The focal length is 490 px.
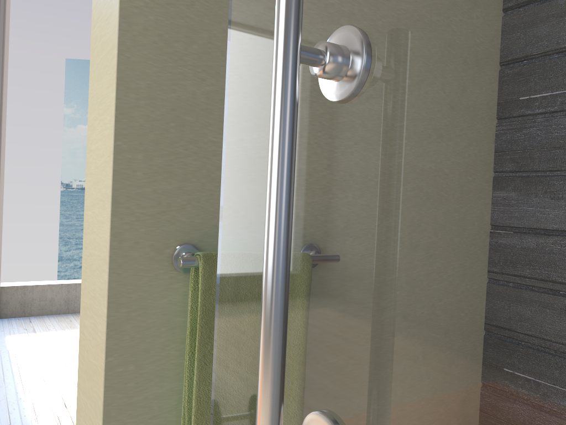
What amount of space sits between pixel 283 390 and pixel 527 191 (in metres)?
0.17

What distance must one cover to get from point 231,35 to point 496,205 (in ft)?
1.02

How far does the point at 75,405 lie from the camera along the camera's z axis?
94.8 inches

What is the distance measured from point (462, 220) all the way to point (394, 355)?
8 centimetres

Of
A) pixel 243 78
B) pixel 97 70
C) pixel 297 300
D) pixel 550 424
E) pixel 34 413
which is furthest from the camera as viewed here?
pixel 34 413

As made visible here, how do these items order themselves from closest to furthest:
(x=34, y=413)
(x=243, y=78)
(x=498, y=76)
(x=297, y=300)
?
1. (x=498, y=76)
2. (x=297, y=300)
3. (x=243, y=78)
4. (x=34, y=413)

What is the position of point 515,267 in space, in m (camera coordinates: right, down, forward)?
(0.10, 0.02, 0.20)

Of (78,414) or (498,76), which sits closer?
(498,76)

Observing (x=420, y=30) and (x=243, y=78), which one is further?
(x=243, y=78)

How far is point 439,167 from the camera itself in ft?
0.78

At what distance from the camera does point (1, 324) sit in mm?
3771

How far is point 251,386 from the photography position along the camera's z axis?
0.39 metres

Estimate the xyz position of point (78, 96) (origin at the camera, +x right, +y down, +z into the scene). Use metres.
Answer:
(-13.57, -7.67, 32.48)

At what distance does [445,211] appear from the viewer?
0.24 metres

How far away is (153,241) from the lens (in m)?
0.74

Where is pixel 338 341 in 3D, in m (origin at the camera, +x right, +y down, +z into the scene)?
(0.03, 0.08, 0.30)

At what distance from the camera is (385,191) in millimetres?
271

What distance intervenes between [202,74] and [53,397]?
2.32 m

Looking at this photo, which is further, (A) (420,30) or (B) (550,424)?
(A) (420,30)

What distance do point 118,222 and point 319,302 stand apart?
0.47 metres

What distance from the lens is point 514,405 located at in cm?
20

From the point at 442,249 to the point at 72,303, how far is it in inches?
176

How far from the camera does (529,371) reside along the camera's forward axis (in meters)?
0.20
